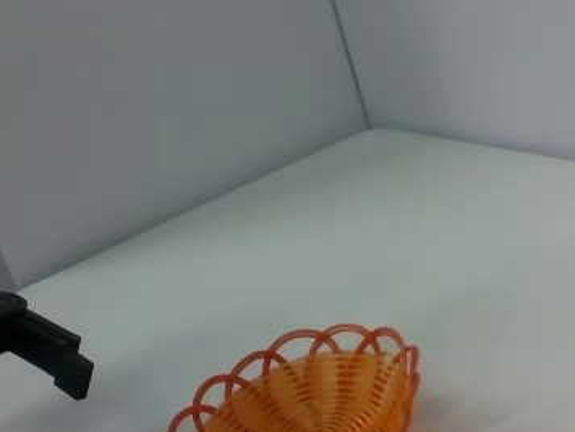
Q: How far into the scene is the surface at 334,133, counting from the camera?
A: 107 centimeters.
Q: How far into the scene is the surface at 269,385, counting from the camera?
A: 51 centimeters.
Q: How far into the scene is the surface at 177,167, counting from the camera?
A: 100 centimeters.
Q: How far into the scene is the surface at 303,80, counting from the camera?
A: 105 centimeters.
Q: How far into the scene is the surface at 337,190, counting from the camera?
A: 90 centimeters.
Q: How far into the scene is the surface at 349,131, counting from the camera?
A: 108 centimeters.
